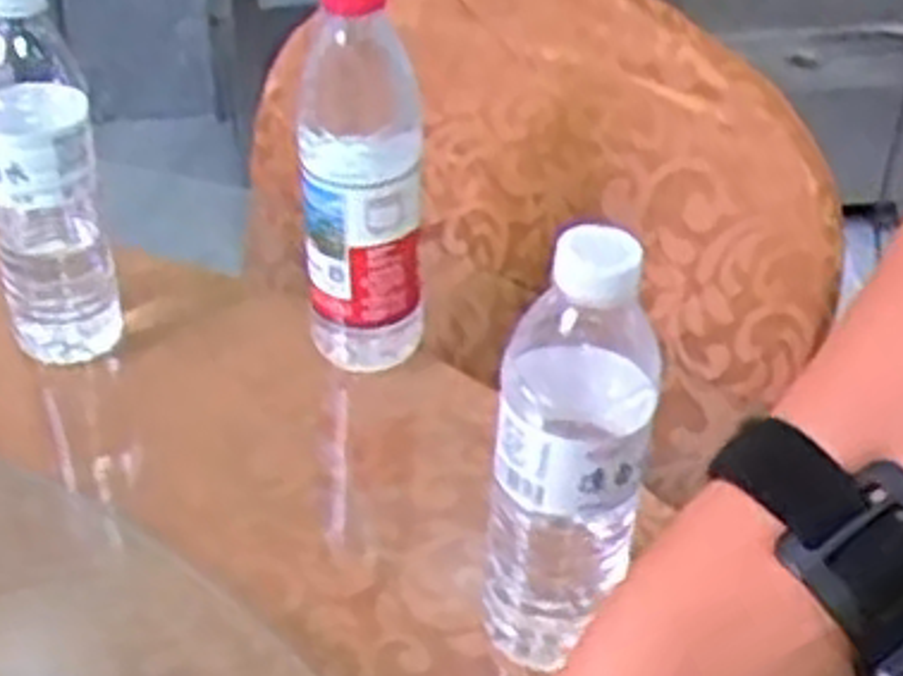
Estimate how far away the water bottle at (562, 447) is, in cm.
58.2
